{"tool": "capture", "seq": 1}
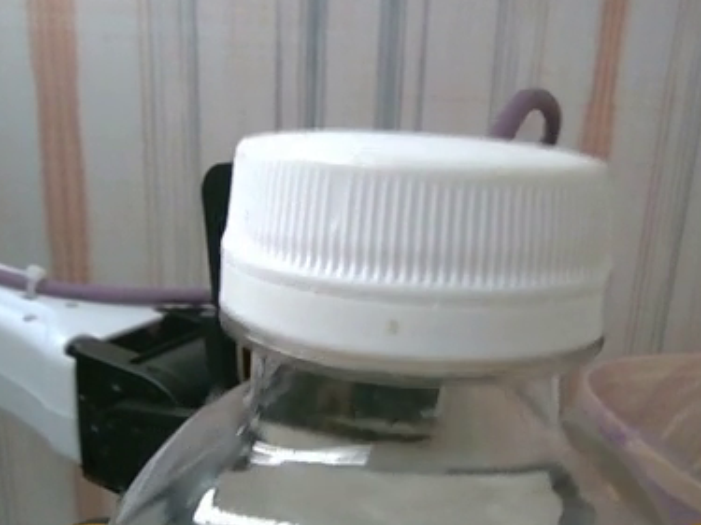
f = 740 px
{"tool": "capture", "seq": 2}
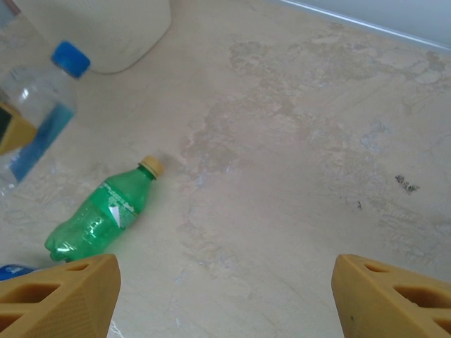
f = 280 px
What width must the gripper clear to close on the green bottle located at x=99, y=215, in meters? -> My estimate is 0.058 meters.
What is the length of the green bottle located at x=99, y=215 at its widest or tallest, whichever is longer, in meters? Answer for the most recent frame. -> It comes to about 0.161 meters.
